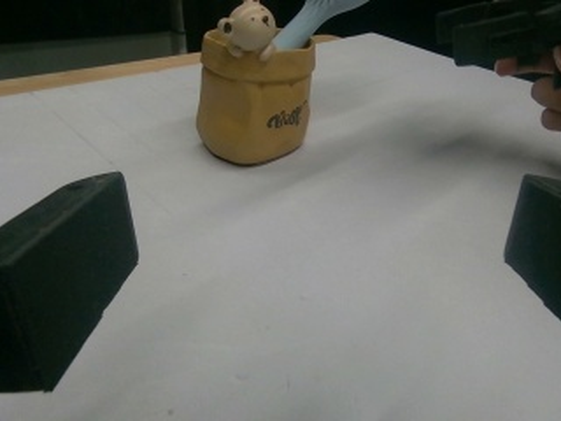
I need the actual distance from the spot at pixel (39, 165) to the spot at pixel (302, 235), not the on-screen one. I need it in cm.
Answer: They're about 17.7 cm apart.
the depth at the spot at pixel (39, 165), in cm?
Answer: It's roughly 25.3 cm from the lens.
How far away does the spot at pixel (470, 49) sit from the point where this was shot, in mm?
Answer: It's 226 mm away.
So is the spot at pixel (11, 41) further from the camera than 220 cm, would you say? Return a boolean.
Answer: False
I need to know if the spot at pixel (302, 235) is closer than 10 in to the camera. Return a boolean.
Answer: True
